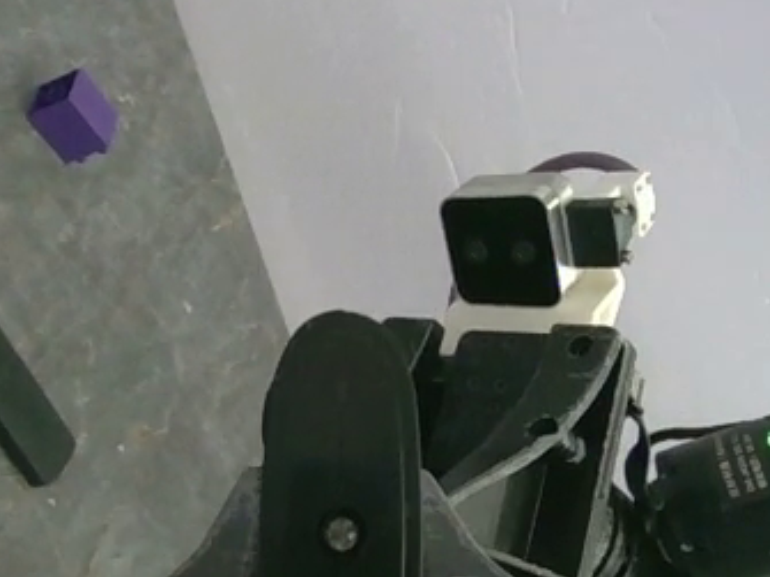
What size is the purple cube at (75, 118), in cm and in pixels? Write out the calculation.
Real size ≈ 4.9 cm
Opposite edges: (49, 83), (101, 153)
Size in the image = √((101 − 49)² + (153 − 83)²) = 87 px
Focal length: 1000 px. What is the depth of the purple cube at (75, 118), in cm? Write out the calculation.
Distance = focal length × real size ÷ size in the image = 1000 × 4.9 ÷ 87 = 56.3 cm
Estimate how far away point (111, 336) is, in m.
0.593
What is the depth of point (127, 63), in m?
0.698
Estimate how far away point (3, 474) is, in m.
0.478
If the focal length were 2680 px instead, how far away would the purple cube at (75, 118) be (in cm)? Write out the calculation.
Distance = focal length × real size ÷ size in the image = 2680 × 4.9 ÷ 87 = 150.9 cm
